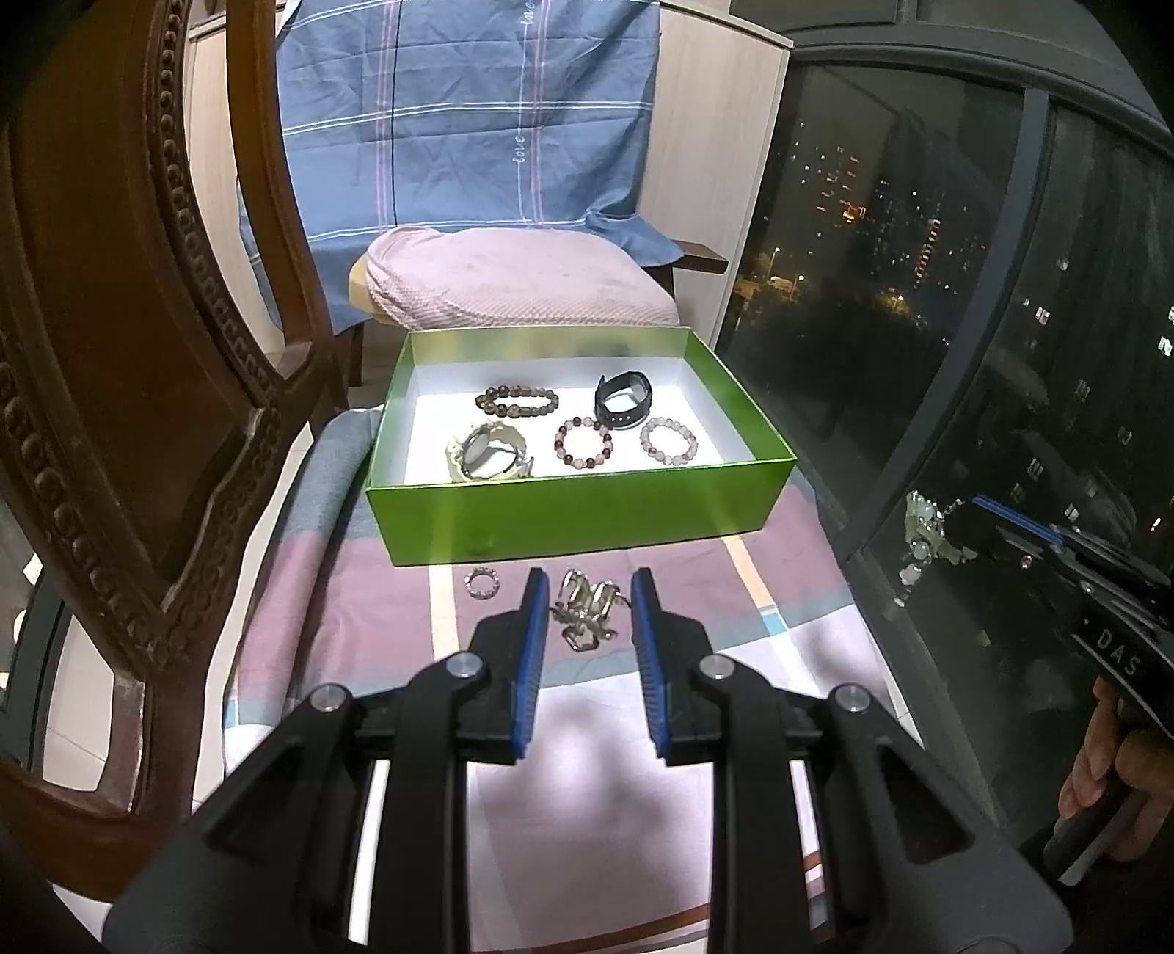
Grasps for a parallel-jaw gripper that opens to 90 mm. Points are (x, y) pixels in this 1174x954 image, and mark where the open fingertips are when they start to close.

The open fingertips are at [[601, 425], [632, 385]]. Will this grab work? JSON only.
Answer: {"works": false, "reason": "blocked"}

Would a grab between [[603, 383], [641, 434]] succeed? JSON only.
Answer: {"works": false, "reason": "blocked"}

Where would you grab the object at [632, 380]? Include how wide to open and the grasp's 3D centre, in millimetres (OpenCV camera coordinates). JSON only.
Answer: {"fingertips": [[584, 399], [659, 413]], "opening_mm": 72, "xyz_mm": [33, -57, 423]}

